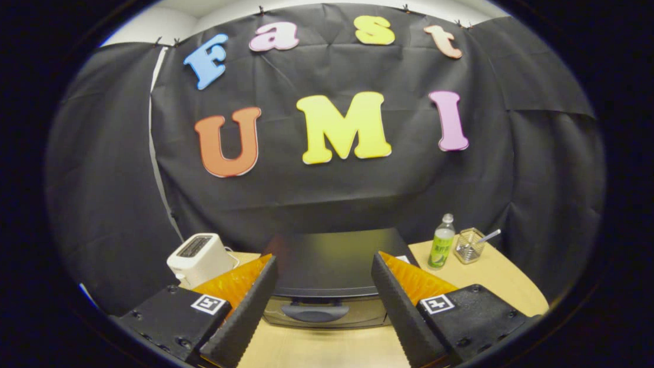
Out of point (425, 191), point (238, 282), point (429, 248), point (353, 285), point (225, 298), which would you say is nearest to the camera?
point (225, 298)

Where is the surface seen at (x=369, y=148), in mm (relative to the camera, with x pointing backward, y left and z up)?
(-705, -165, 156)

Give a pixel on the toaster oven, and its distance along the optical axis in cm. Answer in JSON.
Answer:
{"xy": [328, 275], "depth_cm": 29.5}

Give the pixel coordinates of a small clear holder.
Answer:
(468,245)

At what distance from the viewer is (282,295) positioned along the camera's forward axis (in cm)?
24.6

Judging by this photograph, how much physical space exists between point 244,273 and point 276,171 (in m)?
0.631

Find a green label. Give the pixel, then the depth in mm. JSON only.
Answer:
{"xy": [441, 243], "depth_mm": 426}

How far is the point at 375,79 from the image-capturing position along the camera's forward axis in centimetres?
66.2

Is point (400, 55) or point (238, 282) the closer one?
point (238, 282)

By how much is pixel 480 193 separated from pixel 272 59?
1.206 metres

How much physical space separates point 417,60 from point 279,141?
0.777m

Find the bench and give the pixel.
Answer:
(310, 357)

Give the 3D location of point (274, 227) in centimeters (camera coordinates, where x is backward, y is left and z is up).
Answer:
(-73.3, 21.3, -20.3)

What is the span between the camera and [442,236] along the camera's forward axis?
42.8cm

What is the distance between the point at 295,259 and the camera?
1.132 feet

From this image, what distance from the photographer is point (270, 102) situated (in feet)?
2.191

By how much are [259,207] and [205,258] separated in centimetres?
34.4

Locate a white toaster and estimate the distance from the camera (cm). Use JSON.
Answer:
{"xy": [199, 258], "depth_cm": 38.2}

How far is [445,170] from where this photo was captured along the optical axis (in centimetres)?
69.9

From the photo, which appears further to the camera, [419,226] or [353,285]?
[419,226]

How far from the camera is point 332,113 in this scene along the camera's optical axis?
0.686m

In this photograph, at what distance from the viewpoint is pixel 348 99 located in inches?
26.72

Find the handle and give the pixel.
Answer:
[315,311]
